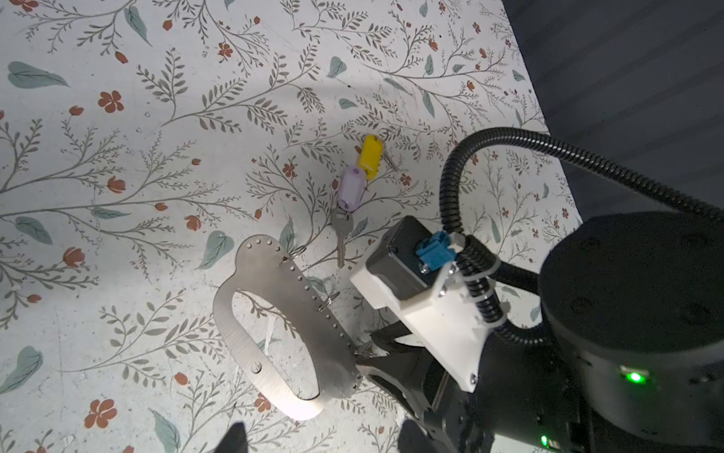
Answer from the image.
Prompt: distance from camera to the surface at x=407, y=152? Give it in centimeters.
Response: That's 39.9 centimeters.

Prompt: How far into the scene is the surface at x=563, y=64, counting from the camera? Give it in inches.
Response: Looks like 25.0 inches.

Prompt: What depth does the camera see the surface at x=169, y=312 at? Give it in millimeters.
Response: Somewhere near 222 millimeters.

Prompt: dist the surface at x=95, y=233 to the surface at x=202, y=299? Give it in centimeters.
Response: My estimate is 8.1 centimeters.

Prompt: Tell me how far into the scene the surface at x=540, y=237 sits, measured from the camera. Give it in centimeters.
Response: Depth: 50.7 centimeters.

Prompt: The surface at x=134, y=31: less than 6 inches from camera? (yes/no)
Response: No.

